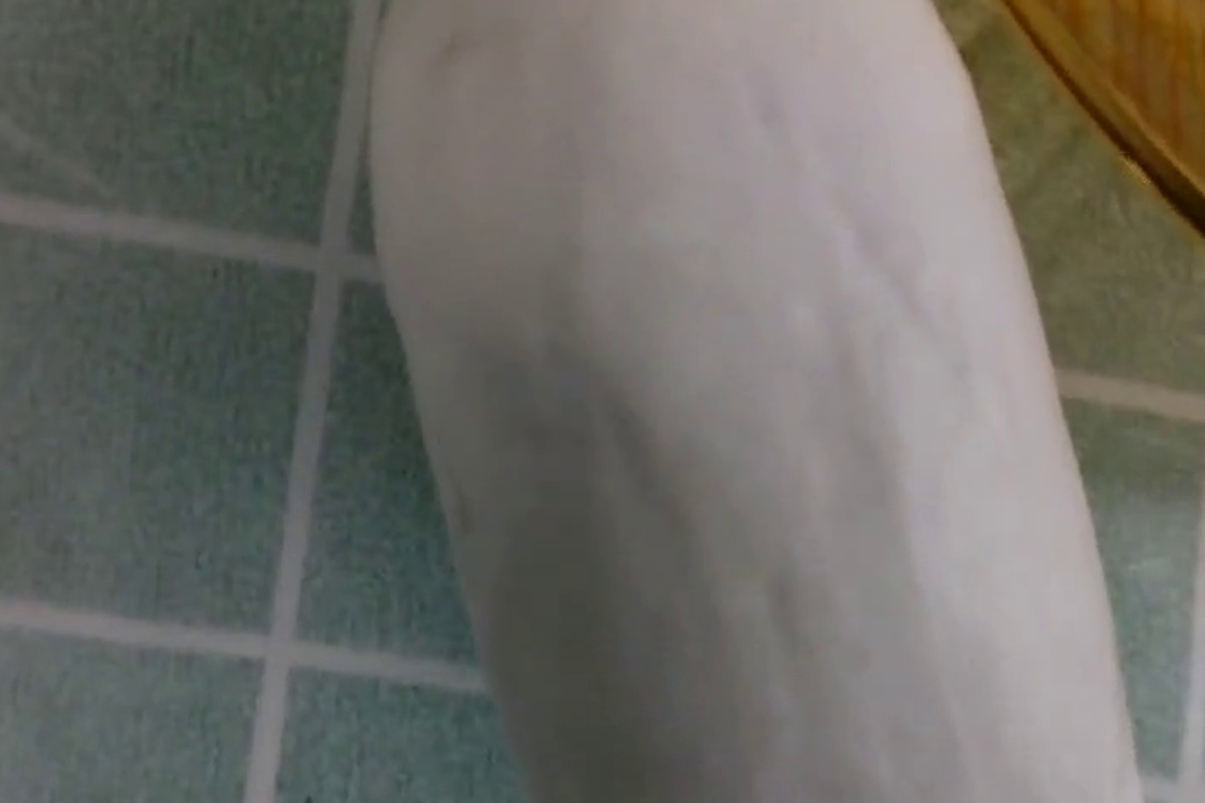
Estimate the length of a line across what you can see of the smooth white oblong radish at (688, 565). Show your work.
Actual size ≈ 5.0 cm
Edge pixels: (472, 621), (1076, 467)
Apparent size = sqrt((1076 - 472)^2 + (621 - 467)^2) = 623 px
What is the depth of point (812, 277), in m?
0.109
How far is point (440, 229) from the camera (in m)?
0.116
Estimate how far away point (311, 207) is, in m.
0.156
